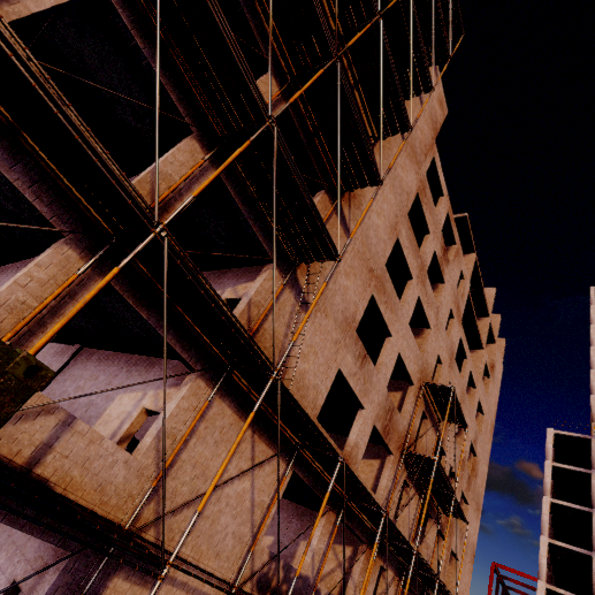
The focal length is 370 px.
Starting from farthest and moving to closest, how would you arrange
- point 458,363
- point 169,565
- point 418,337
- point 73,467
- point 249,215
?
point 458,363 > point 418,337 > point 249,215 > point 73,467 > point 169,565

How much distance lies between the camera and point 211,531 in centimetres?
879

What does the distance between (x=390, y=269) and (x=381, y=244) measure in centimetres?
426

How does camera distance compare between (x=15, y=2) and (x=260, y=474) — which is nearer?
(x=15, y=2)

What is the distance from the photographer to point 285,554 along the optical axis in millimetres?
16660

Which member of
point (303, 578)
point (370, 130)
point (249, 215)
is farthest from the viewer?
point (370, 130)

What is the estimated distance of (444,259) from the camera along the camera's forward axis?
80.0ft

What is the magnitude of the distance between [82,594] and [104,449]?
2426 millimetres

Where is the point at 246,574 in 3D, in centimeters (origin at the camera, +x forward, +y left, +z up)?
(969, 137, -753)

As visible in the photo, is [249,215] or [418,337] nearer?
[249,215]

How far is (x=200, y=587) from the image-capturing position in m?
8.50

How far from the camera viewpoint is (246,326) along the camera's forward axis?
9.96 meters

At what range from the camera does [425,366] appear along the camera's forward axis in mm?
21137

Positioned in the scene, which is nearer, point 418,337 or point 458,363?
point 418,337

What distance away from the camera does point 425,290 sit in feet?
70.0

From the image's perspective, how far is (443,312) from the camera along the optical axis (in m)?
24.0

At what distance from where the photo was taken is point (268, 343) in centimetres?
1065

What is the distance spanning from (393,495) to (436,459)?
2.60 m

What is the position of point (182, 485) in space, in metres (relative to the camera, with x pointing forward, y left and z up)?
(8.18, 2.62, -4.29)

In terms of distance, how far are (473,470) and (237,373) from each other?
28.8 metres

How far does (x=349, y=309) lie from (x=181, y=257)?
29.9ft

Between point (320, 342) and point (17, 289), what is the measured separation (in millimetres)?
8914

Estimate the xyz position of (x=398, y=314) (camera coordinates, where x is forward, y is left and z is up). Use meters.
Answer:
(18.25, -4.97, -0.87)
